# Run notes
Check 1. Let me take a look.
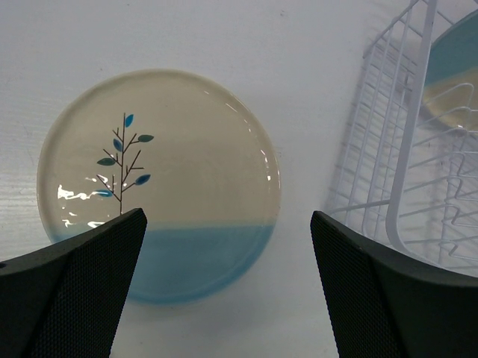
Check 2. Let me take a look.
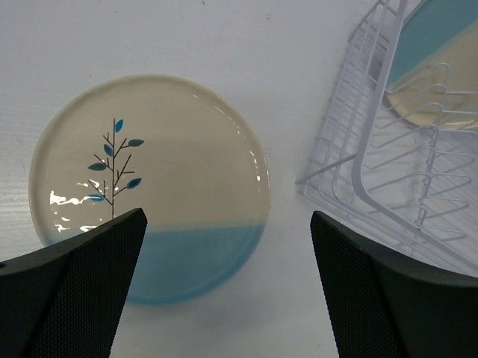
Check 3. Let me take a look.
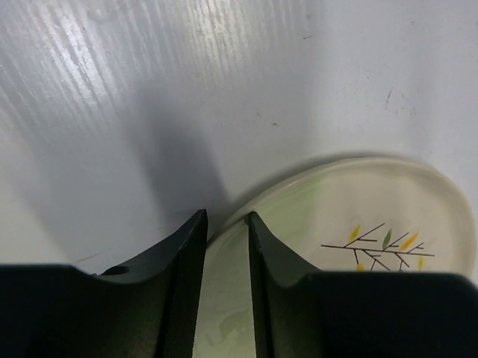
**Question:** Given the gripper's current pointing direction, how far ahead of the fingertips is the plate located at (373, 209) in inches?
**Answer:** About 0.5 inches along the axis.

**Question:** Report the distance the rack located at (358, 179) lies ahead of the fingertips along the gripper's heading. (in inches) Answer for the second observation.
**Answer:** 2.4 inches in the pointing direction.

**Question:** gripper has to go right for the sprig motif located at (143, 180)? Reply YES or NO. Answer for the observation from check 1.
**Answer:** NO

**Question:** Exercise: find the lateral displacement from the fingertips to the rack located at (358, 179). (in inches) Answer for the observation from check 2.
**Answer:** For the rack located at (358, 179): 3.8 inches right.

